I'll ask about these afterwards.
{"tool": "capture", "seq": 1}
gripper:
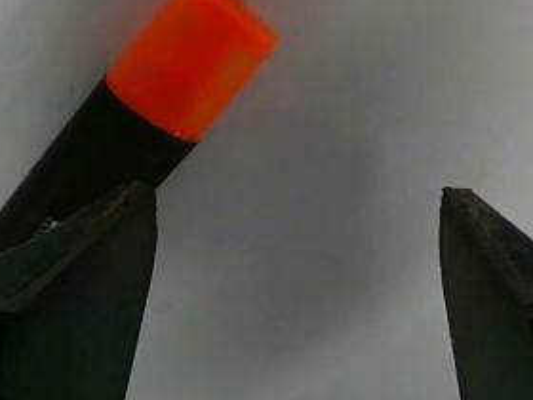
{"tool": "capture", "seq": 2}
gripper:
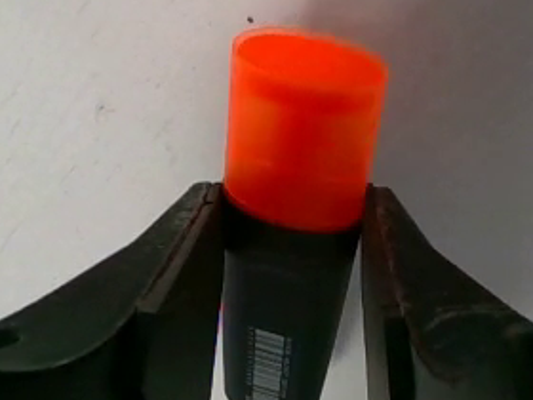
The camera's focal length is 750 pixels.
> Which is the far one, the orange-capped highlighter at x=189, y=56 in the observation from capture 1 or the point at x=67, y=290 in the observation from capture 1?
the orange-capped highlighter at x=189, y=56 in the observation from capture 1
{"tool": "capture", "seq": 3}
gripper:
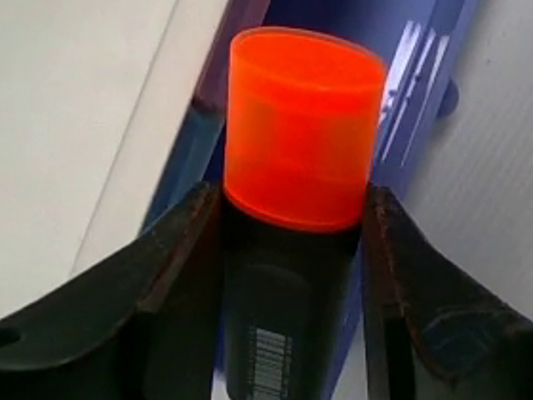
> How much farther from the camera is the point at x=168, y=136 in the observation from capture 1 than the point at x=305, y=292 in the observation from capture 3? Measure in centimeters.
3 cm
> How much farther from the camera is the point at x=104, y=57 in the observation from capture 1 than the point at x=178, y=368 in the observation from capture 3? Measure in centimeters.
9 cm
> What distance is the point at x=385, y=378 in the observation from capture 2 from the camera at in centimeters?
10 cm
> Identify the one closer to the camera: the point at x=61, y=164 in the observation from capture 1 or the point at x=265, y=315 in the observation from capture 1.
the point at x=61, y=164 in the observation from capture 1
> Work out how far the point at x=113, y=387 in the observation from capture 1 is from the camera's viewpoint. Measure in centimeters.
13 cm
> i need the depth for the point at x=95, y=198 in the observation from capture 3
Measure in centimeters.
15 cm
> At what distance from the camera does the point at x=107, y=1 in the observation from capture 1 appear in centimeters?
17 cm
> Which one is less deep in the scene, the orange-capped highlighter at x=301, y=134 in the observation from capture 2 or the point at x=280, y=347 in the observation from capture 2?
the orange-capped highlighter at x=301, y=134 in the observation from capture 2
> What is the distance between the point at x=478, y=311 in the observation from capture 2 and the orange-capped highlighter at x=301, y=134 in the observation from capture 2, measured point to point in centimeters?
5 cm
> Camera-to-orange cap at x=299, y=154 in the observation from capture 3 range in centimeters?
12 cm
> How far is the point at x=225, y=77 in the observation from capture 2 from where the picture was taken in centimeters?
16 cm
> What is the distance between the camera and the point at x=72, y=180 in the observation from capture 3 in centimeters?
15 cm
